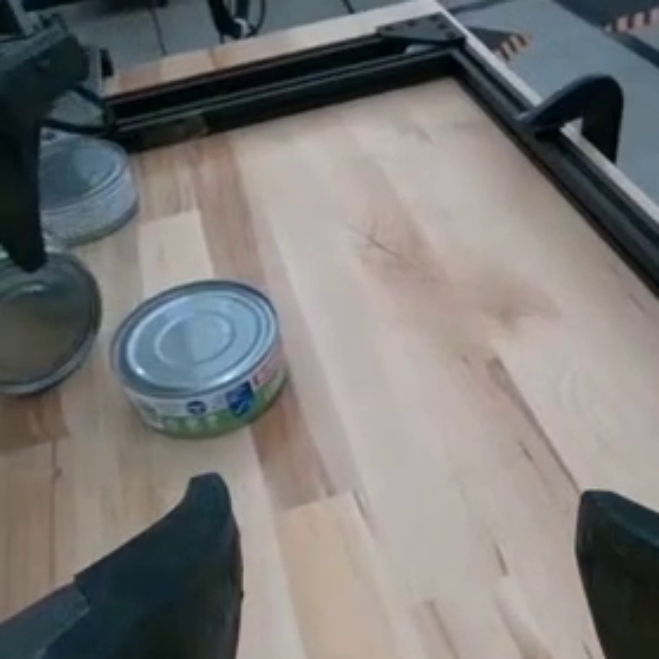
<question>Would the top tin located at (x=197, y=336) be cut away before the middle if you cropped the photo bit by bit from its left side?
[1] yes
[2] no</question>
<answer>[1]</answer>
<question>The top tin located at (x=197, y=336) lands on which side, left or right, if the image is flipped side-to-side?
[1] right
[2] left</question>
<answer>[1]</answer>
